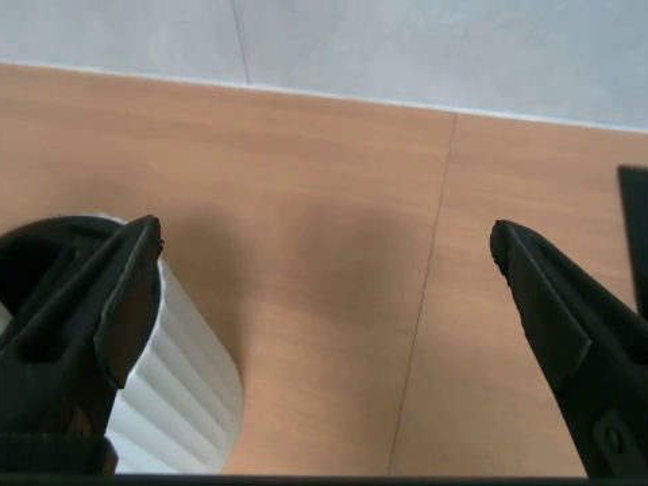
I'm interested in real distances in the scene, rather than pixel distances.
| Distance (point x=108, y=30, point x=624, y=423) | 864 mm |
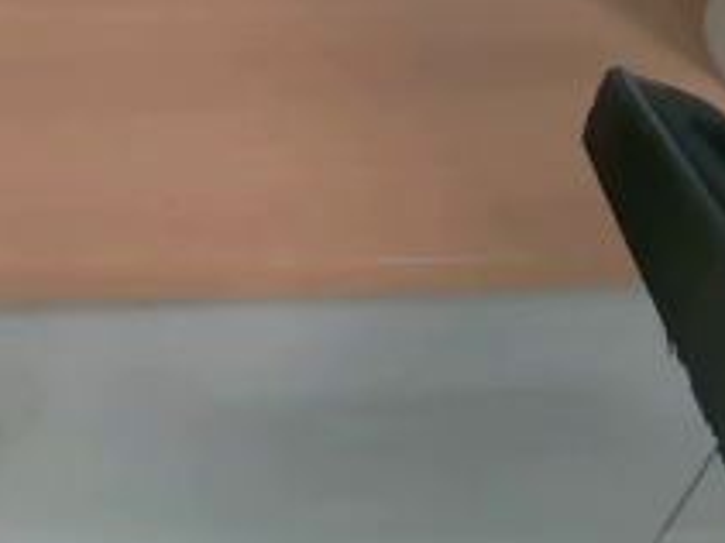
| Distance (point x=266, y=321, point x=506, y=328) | 98 mm |
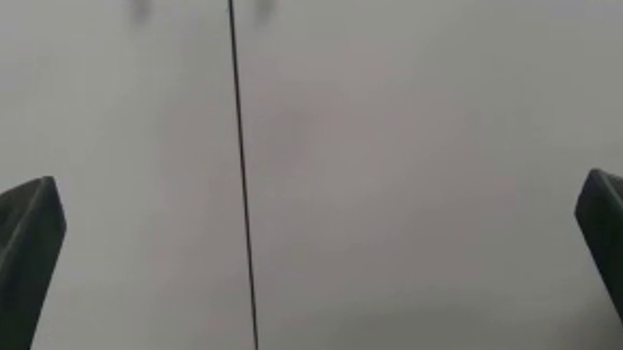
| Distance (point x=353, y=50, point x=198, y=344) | 379 mm |
